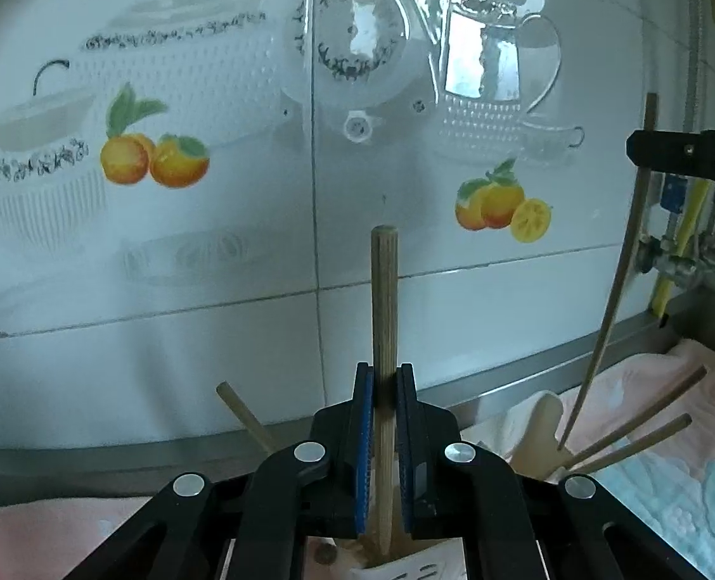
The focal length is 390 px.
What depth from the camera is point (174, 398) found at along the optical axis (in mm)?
254

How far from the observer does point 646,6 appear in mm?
235

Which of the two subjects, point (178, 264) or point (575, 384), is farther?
point (575, 384)

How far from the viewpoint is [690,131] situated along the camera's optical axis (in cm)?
26.9

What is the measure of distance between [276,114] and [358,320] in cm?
14.9

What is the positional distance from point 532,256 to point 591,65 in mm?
180

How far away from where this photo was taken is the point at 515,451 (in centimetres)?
28.8

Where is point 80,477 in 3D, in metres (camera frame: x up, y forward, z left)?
(-0.153, 0.231, 0.228)

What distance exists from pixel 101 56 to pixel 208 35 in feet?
0.208

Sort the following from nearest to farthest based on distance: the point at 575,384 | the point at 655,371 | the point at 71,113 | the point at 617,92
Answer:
the point at 71,113, the point at 617,92, the point at 575,384, the point at 655,371

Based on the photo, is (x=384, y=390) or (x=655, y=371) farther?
(x=655, y=371)

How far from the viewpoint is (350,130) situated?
0.218 metres

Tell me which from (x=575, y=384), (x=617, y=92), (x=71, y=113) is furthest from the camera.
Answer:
(x=575, y=384)

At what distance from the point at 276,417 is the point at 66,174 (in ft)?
0.746

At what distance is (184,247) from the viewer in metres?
0.215

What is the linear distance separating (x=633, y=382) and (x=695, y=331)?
229 mm

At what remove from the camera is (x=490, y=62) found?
0.224 meters

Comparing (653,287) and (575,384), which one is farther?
(653,287)

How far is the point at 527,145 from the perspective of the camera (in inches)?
10.29

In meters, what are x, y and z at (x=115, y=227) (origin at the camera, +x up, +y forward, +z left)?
(0.035, 0.195, 0.142)

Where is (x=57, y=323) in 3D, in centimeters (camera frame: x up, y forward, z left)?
(-2.4, 20.2, 20.0)

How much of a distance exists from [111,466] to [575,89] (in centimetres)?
48.2

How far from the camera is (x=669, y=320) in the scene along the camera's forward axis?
1.393ft
